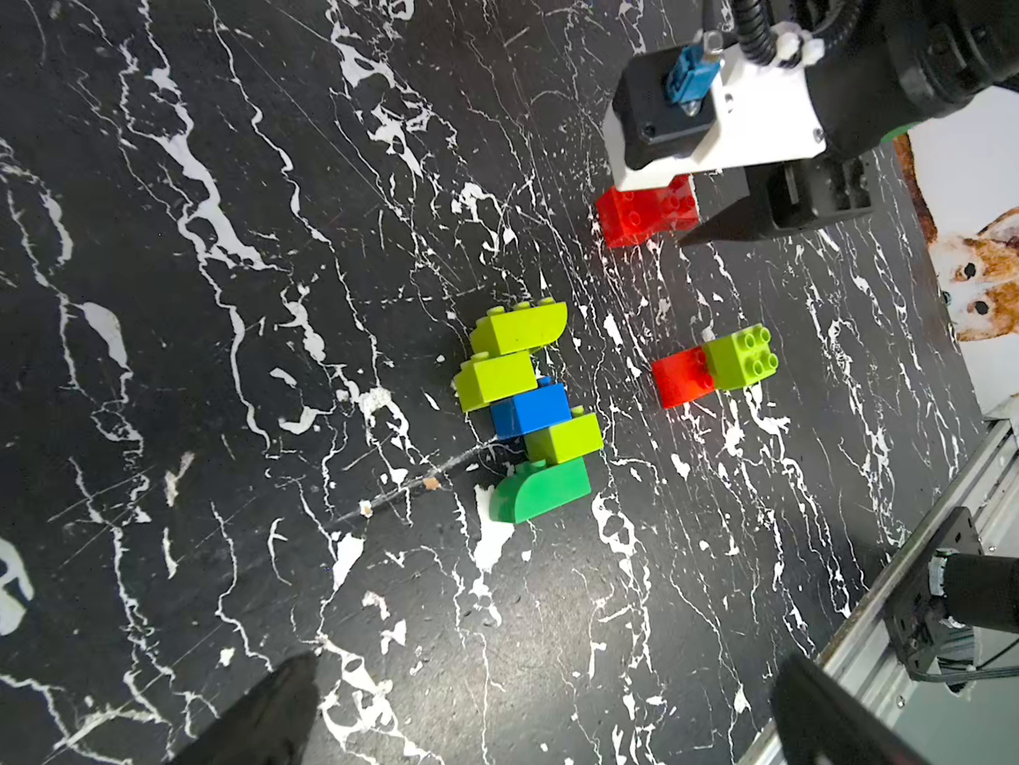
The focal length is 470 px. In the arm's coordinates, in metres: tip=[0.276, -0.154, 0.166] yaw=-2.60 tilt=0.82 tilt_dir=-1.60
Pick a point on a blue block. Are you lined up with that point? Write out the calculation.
Blue block: at (533, 410)
Spot straight below the gripper: (389, 586)
Gap right in the image: about 0.059 m
Gap up in the image: about 0.078 m
Image right, in the arm's axes = (cos(yaw), sin(yaw)) = (cos(-2.60), sin(-2.60)) = (-0.857, -0.516)
Image up, in the arm's axes = (-sin(yaw), cos(yaw)) = (0.516, -0.857)
Move = gap right * image right + gap up * image up = 0.059 * (-0.857, -0.516) + 0.078 * (0.516, -0.857) = (-0.010, -0.097) m
Target = tip + move = (0.276, -0.154) + (-0.010, -0.097) = (0.266, -0.251) m
Length of the move = sqrt((-0.010)^2 + (-0.097)^2) = 0.098 m
Lined up (within 0.02 m)? 0.098 >= 0.02, so no
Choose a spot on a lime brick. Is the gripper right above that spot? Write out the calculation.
Lime brick: at (741, 363)
Spot straight below the gripper: (389, 586)
Gap right in the image: about 0.186 m
Gap up in the image: about 0.112 m
Image right, in the arm's axes = (cos(yaw), sin(yaw)) = (cos(-2.60), sin(-2.60)) = (-0.857, -0.516)
Image up, in the arm's axes = (-sin(yaw), cos(yaw)) = (0.516, -0.857)
Move = gap right * image right + gap up * image up = 0.186 * (-0.857, -0.516) + 0.112 * (0.516, -0.857) = (-0.102, -0.192) m
Target = tip + move = (0.276, -0.154) + (-0.102, -0.192) = (0.174, -0.346) m
Length of the move = sqrt((-0.102)^2 + (-0.192)^2) = 0.217 m
Lined up (within 0.02 m)? 0.217 >= 0.02, so no
